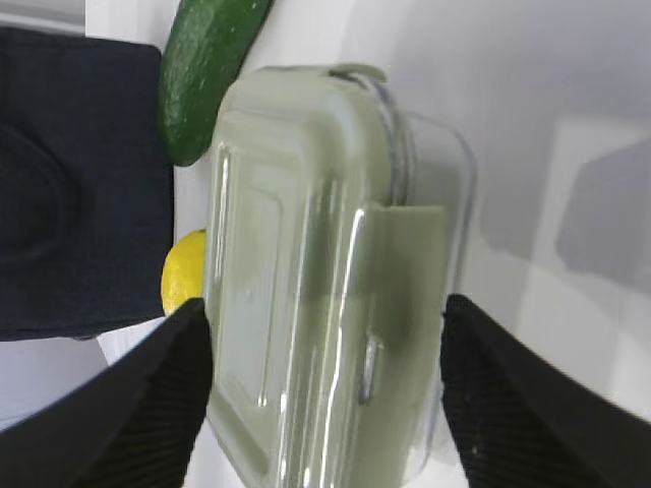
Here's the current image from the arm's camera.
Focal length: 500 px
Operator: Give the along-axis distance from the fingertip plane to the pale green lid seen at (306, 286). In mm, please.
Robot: ~7 millimetres
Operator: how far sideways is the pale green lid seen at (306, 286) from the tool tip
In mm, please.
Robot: Left 4 millimetres
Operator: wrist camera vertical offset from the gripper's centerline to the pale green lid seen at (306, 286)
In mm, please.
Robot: Up 8 millimetres
